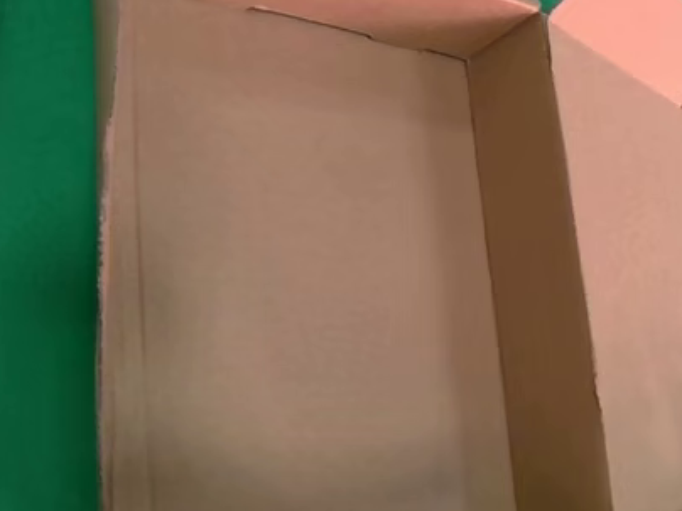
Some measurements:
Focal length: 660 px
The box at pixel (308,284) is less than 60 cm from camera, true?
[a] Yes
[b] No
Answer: a
